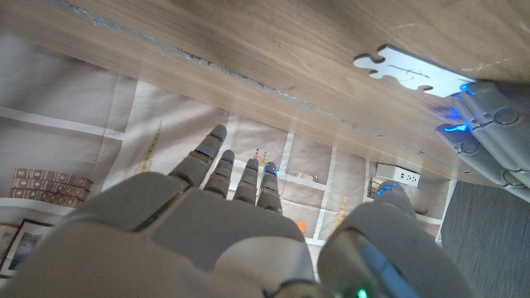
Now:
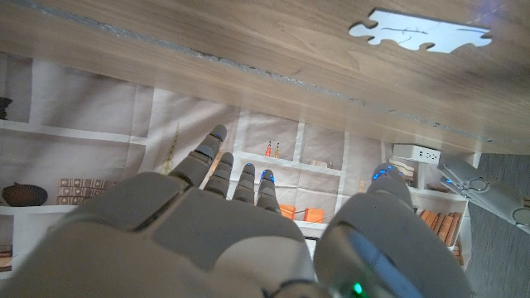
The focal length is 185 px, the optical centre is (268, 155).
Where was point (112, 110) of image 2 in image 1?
[87, 99]
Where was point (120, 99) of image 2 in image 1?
[98, 88]
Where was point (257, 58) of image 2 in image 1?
[250, 69]
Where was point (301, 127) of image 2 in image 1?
[290, 137]
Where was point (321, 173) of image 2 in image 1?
[306, 186]
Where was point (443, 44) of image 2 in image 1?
[441, 89]
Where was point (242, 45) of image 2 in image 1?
[234, 54]
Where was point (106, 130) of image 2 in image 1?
[78, 120]
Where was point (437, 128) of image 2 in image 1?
[420, 156]
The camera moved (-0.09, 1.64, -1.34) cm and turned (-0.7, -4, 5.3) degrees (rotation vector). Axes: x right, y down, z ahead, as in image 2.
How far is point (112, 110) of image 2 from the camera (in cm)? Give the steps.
Same point in image 1: (87, 99)
Lens distortion: small
Without the rotation = (87, 99) rotated by (0.7, 4, -5.3) degrees = (106, 116)
Parallax in x = 106 - 112 = -6 px, too small to triangulate
Estimated depth ≈ 43.1 cm
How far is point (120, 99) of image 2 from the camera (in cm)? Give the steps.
Same point in image 1: (98, 88)
Lens distortion: small
Without the rotation = (98, 88) rotated by (0.7, 4, -5.3) degrees = (115, 104)
Parallax in x = 115 - 120 = -5 px, too small to triangulate
Estimated depth ≈ 43.3 cm
